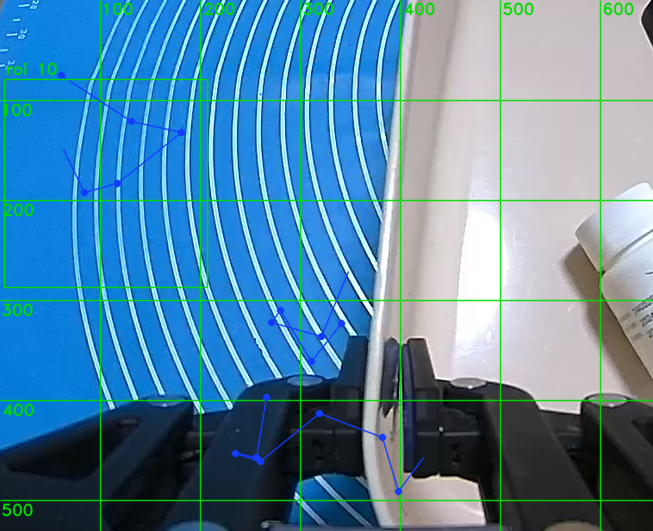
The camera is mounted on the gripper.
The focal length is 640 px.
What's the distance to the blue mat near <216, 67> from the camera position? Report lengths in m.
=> It's about 0.27 m away.
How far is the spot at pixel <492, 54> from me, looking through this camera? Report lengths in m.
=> Looks like 0.26 m.
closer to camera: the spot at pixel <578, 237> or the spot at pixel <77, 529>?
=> The closer one is the spot at pixel <77, 529>.
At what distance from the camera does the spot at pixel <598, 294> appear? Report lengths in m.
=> The camera is 0.22 m from the spot at pixel <598, 294>.
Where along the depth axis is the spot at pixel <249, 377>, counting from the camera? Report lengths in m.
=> Estimated at 0.22 m.
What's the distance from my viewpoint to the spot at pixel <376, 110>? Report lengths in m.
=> 0.26 m.
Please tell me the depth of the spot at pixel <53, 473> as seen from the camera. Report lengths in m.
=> Maybe 0.07 m.
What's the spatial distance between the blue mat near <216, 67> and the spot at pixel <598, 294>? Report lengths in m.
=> Roughly 0.19 m in a straight line.
